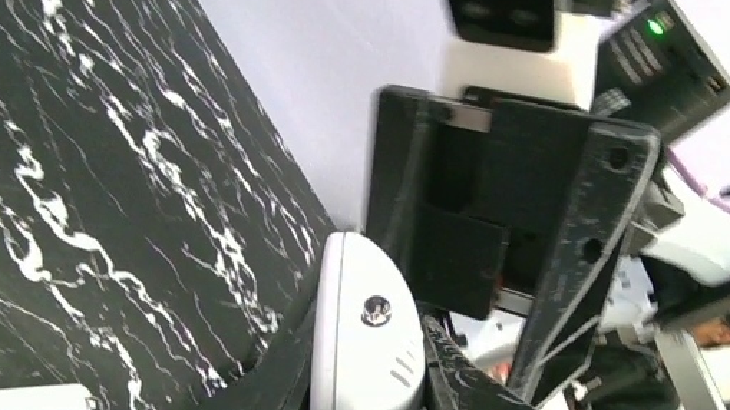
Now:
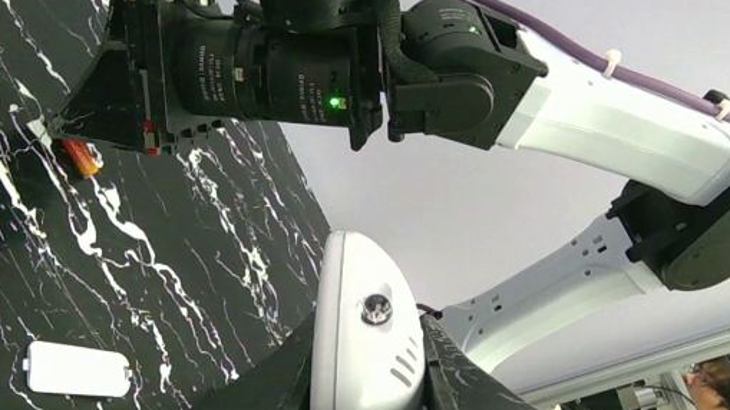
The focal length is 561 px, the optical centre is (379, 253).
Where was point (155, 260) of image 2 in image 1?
[113, 269]
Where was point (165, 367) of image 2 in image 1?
[134, 384]
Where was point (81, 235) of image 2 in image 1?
[23, 261]
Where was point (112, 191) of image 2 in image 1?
[56, 201]
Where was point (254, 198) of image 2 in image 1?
[223, 173]
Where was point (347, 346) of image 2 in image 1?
moved
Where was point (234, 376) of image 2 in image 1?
[213, 375]
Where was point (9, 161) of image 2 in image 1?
out of view
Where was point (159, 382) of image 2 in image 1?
[129, 400]
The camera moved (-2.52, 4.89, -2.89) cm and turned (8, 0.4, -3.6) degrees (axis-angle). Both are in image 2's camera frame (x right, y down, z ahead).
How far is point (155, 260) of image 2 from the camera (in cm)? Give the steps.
Same point in image 1: (113, 269)
Lens distortion: small
Corrected for the turn = (113, 269) rotated by (-8, -0.4, 3.6) degrees = (102, 331)
Parallax in y = 331 - 260 = 71 px
Pixels from centre = 331 - 253 = 78 px
Depth = (focal length × move down - pixels from centre × move ahead) / parallax = (561 × 4.89 - 78 × (-2.89)) / 71 = (2743.29 - (-225.42)) / 71 = 2968.71 / 71 = 41.8 cm
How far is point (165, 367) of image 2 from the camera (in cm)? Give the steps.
Same point in image 1: (134, 384)
Lens distortion: small
Corrected for the turn = (134, 384) rotated by (-8, -0.4, 3.6) degrees = (108, 454)
Parallax in y = 454 - 367 = 87 px
Pixels from centre = 454 - 253 = 201 px
Depth = (focal length × move down - pixels from centre × move ahead) / parallax = (561 × 4.89 - 201 × (-2.89)) / 87 = (2743.29 - (-580.89)) / 87 = 3324.18 / 87 = 38.2 cm
